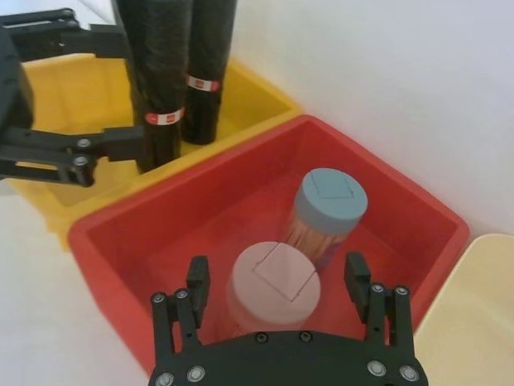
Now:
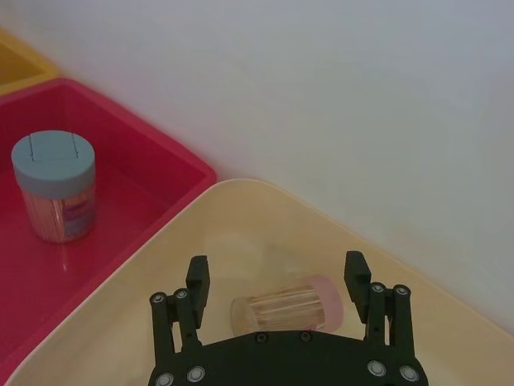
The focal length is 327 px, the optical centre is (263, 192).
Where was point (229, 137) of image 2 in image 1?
[482, 184]
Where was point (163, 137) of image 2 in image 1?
[406, 179]
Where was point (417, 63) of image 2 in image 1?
out of view
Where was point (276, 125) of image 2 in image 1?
out of view
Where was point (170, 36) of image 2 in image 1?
[435, 79]
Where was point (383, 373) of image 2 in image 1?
on the gripper
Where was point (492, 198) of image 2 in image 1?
out of view
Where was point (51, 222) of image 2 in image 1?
[311, 254]
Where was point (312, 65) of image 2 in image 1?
out of view
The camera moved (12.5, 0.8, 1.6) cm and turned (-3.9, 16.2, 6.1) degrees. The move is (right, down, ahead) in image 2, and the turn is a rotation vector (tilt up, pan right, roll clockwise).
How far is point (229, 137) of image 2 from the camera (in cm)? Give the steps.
Match in image 1: (482, 184)
Lens distortion: small
Corrected for the turn = (482, 184) rotated by (3.9, -16.2, -6.1) degrees = (365, 148)
Disparity in x = 365 - 229 = 136 px
Pixels from centre = 365 - 263 = 102 px
Depth = (focal length · move right - pixels from centre · move ahead) / disparity = (327 · 12.5 - 102 · 1.6) / 136 = (4087.5 - 163.2) / 136 = 3924.3 / 136 = 28.9 cm
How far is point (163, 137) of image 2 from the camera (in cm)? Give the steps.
Match in image 1: (406, 179)
Lens distortion: small
Corrected for the turn = (406, 179) rotated by (3.9, -16.2, -6.1) degrees = (303, 149)
Disparity in x = 303 - 163 = 140 px
Pixels from centre = 303 - 263 = 40 px
Depth = (focal length · move right - pixels from centre · move ahead) / disparity = (327 · 12.5 - 40 · 1.6) / 140 = (4087.5 - 64) / 140 = 4023.5 / 140 = 28.7 cm
